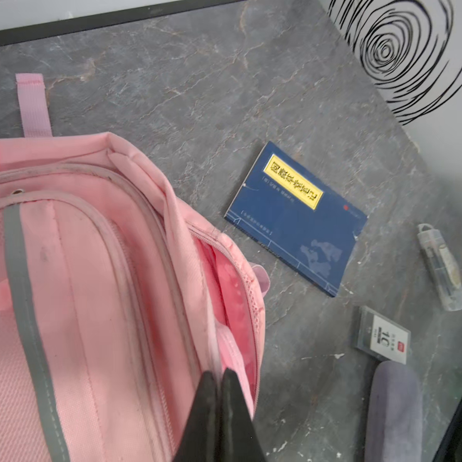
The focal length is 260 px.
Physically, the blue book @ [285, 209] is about 184 mm in length.
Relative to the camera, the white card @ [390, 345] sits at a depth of 361 mm.
